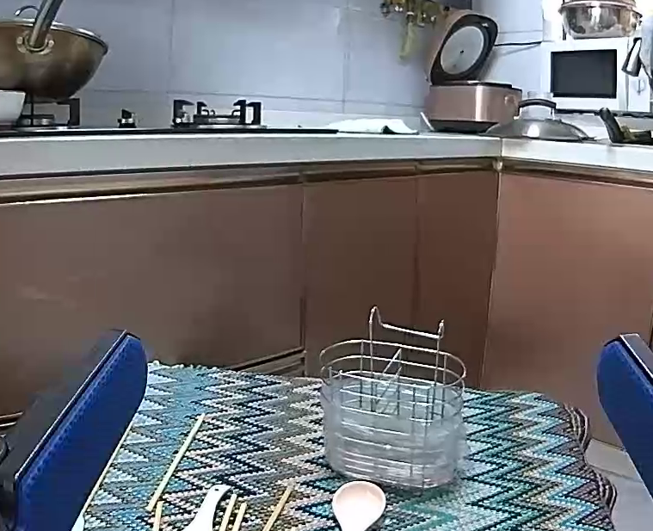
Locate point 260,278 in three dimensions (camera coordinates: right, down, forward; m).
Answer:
(-0.108, 0.022, 0.866)

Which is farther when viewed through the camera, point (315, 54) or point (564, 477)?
point (315, 54)

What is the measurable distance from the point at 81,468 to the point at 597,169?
117.2 cm

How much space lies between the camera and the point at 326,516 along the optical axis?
18.75 inches

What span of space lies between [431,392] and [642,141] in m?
1.074

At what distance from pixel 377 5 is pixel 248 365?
1270 mm

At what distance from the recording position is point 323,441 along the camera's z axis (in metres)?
0.556

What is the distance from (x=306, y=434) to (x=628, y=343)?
554 mm

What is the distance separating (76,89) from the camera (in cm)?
82.8

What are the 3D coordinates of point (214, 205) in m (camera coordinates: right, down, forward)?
(-0.168, -0.087, 0.781)

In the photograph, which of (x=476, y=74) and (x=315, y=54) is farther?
(x=476, y=74)

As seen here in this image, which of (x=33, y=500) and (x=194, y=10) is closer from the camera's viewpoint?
(x=33, y=500)

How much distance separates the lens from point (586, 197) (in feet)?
3.534

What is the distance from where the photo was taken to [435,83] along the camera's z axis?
1.717m

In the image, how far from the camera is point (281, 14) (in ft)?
4.540

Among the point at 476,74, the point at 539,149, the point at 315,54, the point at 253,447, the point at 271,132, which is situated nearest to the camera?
the point at 253,447

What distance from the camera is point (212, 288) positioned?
81.3 cm

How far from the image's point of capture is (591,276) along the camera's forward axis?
43.27 inches

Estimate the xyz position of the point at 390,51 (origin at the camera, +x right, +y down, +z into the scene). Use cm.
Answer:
(20.9, -71.5, 166.7)

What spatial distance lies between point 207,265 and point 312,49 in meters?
0.944

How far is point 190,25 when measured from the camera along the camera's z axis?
1.228 metres

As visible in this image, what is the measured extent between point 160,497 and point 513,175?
1.058 m

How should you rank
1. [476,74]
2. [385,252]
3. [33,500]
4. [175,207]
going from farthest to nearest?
[476,74]
[385,252]
[175,207]
[33,500]
